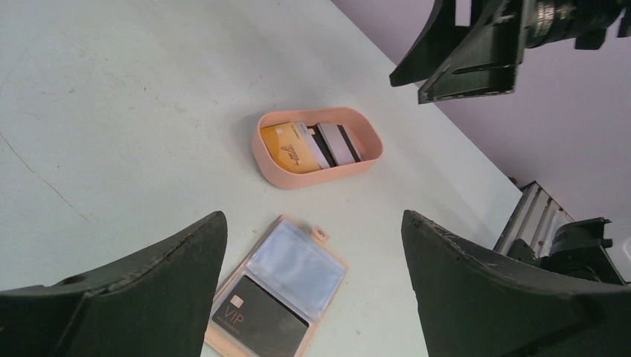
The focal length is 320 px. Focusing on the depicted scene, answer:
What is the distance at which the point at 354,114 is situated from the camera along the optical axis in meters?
0.500

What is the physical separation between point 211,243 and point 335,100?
0.469 meters

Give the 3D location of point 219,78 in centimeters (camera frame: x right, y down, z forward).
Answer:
(-14.5, -15.0, 47.3)

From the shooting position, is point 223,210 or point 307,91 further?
point 307,91

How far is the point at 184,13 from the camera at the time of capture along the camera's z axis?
0.519 metres

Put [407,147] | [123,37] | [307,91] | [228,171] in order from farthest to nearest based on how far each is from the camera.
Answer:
[407,147]
[307,91]
[123,37]
[228,171]

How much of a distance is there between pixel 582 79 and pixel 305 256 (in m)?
0.608

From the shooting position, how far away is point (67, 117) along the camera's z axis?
34.7cm

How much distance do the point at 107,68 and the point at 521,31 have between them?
45.6 centimetres

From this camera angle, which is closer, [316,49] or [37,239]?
[37,239]

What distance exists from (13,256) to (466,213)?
58.3 centimetres

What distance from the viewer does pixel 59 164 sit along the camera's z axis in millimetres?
317

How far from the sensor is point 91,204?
31.0cm

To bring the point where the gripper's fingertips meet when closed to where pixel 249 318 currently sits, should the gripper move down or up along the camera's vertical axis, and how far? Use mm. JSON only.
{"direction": "down", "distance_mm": 116}

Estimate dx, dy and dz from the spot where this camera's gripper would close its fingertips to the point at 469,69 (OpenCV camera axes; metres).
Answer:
(0.135, -0.114, 0.129)

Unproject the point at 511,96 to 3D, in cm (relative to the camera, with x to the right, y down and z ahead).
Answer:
(40.8, -17.5, 66.6)

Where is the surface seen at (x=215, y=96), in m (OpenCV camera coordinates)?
(-0.144, -0.118, 0.451)

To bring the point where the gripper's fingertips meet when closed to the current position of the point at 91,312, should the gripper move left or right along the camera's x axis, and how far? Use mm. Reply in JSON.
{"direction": "left", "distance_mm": 41}

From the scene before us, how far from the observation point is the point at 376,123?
57.5 centimetres

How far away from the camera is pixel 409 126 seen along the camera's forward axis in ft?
2.021

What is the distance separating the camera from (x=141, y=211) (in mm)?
326

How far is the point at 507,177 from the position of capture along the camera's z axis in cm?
73.8

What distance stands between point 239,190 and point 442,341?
0.317 metres

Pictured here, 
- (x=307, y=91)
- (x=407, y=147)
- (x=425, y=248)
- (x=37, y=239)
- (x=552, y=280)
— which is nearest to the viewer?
(x=552, y=280)

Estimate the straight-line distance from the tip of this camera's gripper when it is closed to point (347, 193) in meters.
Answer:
0.312

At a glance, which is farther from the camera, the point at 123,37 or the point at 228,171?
the point at 123,37

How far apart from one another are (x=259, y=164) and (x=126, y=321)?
0.340 metres
